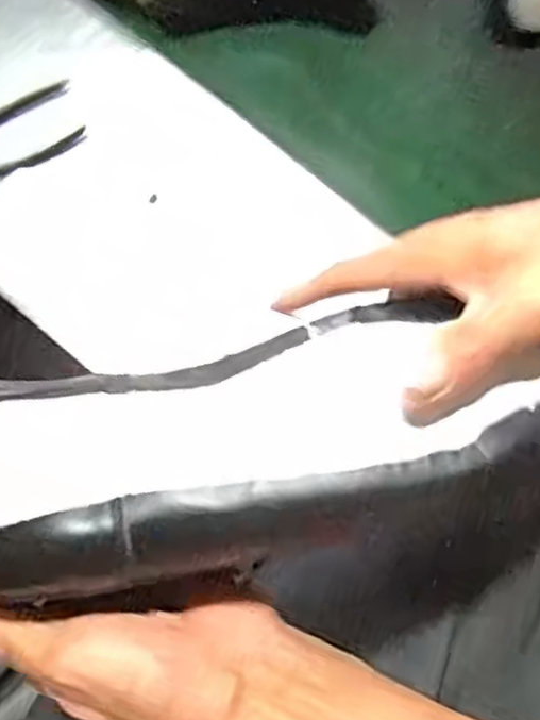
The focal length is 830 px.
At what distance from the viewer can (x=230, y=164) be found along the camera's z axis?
25.60 inches

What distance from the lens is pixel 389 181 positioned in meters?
0.708

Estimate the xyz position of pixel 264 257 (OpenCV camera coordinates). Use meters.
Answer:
(-0.004, -0.080, 0.629)

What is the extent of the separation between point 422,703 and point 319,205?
39.2 centimetres

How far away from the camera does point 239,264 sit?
24.72 inches

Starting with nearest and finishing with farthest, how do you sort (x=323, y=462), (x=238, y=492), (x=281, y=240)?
1. (x=238, y=492)
2. (x=323, y=462)
3. (x=281, y=240)

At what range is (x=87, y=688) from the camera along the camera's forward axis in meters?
0.341

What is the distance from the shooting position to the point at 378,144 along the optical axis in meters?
0.711

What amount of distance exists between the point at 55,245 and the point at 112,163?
7.9 cm

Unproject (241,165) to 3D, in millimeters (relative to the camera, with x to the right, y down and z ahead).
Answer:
(-22, -157, 652)

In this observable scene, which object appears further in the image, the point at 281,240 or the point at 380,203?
the point at 380,203

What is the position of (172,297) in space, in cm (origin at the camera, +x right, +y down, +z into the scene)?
(-7.2, -4.9, 62.2)

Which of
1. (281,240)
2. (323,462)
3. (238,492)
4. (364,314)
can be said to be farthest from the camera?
(281,240)

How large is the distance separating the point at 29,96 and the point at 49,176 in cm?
8.4

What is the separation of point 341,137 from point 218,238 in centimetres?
16.3

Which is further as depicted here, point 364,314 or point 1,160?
point 1,160

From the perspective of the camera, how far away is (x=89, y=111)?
2.154ft

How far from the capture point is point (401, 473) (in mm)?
317

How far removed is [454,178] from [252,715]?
50.2 cm

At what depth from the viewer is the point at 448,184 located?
0.710m

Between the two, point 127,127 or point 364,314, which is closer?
point 364,314

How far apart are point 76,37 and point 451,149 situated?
0.337 meters

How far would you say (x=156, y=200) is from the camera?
63.0 cm
